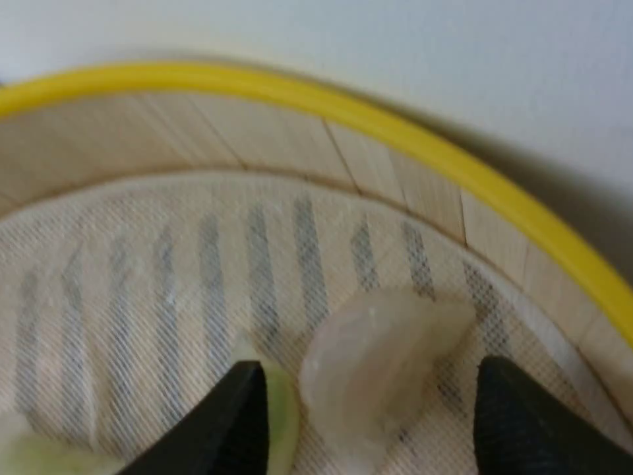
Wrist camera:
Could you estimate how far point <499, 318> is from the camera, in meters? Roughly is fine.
about 0.13 m

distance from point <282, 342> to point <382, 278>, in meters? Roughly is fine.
about 0.03 m

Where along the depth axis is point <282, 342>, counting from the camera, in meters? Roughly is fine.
about 0.14 m

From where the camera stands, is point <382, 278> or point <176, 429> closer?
point <176, 429>

